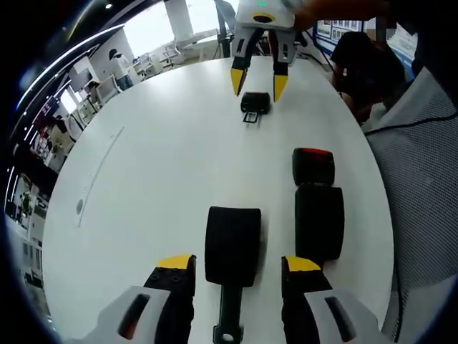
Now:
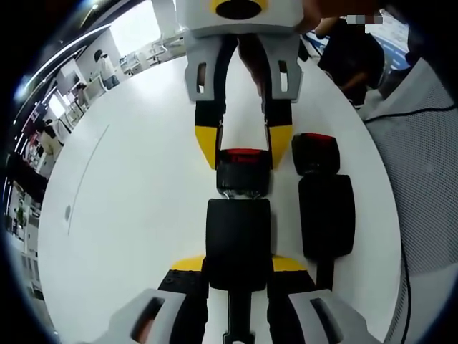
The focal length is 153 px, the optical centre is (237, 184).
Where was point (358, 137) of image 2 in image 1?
[357, 150]
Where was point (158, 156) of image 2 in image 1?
[170, 161]
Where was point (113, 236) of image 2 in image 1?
[125, 231]
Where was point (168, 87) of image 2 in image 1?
[180, 93]
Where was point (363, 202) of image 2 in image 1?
[356, 212]
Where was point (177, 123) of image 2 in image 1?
[188, 131]
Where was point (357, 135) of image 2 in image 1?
[356, 147]
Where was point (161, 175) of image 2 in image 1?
[172, 179]
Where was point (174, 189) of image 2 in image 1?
[184, 192]
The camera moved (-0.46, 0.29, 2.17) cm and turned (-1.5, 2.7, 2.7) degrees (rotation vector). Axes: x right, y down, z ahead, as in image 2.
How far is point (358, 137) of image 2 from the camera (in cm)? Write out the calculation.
Match in image 1: (357, 150)
Lens distortion: too large to triangulate
Depth ≈ 18.1 cm
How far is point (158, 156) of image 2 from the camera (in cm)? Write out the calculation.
Match in image 1: (170, 161)
Lens distortion: too large to triangulate
Depth ≈ 19.2 cm
